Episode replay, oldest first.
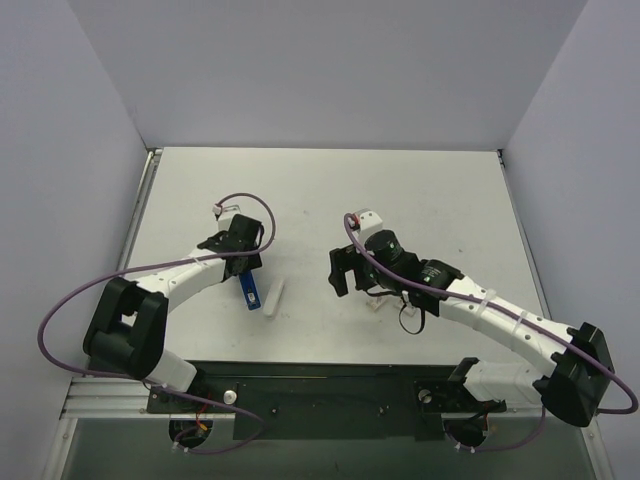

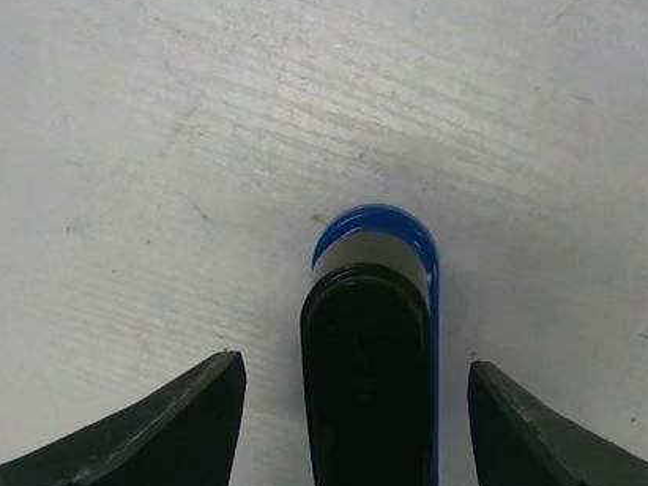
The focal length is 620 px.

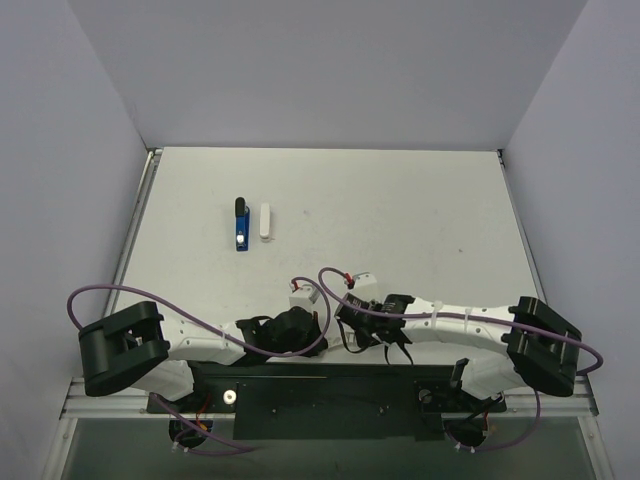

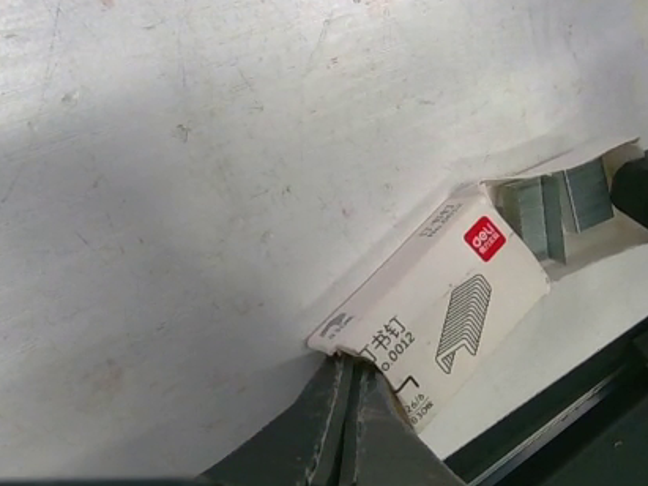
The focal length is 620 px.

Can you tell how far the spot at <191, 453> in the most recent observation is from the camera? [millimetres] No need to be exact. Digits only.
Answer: 136
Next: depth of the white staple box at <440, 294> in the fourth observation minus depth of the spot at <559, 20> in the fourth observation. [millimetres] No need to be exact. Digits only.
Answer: -28
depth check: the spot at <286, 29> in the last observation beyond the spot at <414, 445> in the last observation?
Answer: yes
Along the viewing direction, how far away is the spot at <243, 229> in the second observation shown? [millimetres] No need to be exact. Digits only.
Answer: 186
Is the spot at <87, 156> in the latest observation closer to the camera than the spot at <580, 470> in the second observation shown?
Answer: no
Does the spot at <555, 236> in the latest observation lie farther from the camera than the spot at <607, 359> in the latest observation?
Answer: no
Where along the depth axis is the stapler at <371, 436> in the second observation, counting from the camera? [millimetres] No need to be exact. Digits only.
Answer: 129
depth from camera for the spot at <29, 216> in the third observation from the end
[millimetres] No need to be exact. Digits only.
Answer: 193
